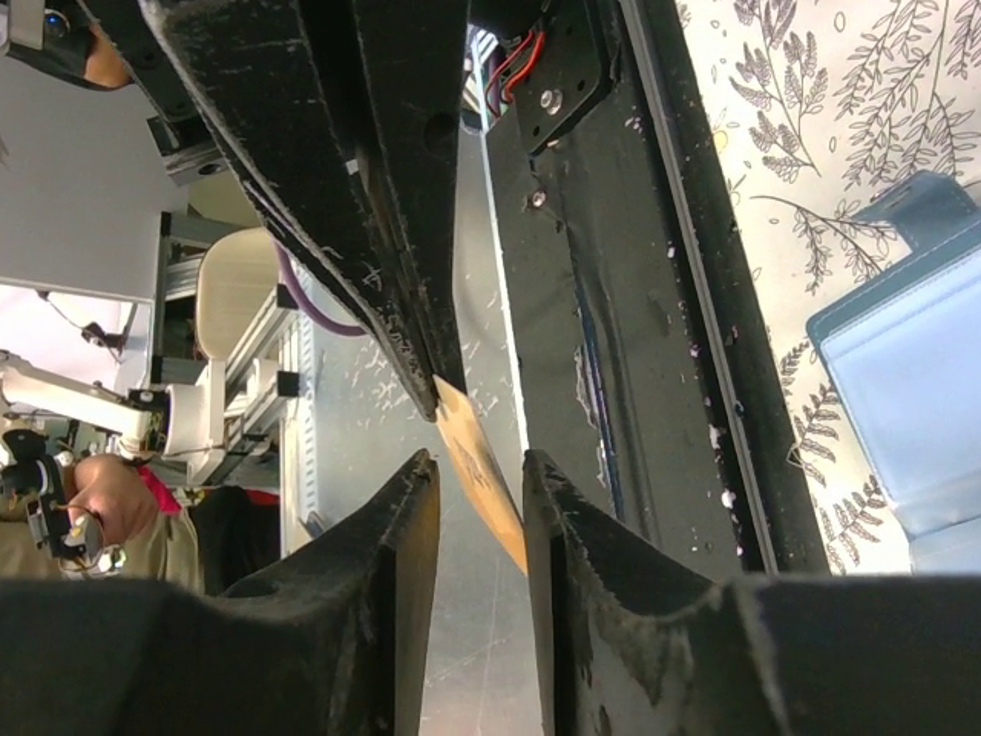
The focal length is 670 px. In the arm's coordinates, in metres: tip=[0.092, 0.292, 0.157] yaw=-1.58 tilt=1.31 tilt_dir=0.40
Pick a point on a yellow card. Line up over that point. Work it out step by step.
Yellow card: at (475, 459)
Where the gripper would land: (844, 478)
Error right in the picture ≈ -0.020 m
Error up in the picture ≈ 0.002 m
Picture right, in the arm's axes = (cos(yaw), sin(yaw)) = (cos(-1.58), sin(-1.58)) = (-0.009, -1.000)
Picture up, in the arm's axes = (-sin(yaw), cos(yaw)) = (1.000, -0.009)
Move = error right * picture right + error up * picture up = -0.020 * (-0.009, -1.000) + 0.002 * (1.000, -0.009) = (0.002, 0.020) m
New position = tip + move = (0.092, 0.292) + (0.002, 0.020) = (0.094, 0.312) m
Length of the move = sqrt(0.002^2 + 0.020^2) = 0.02010 m
Already lined up (within 0.02 m)? 0.02010 >= 0.02, so no
